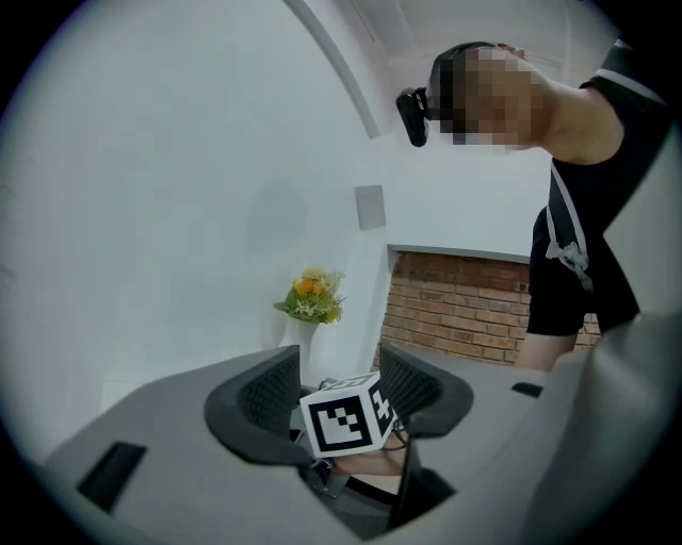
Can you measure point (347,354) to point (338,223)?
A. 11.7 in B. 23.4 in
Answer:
B
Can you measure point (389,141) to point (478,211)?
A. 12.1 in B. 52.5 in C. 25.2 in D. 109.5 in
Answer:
C
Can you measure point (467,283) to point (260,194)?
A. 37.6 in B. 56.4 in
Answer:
A
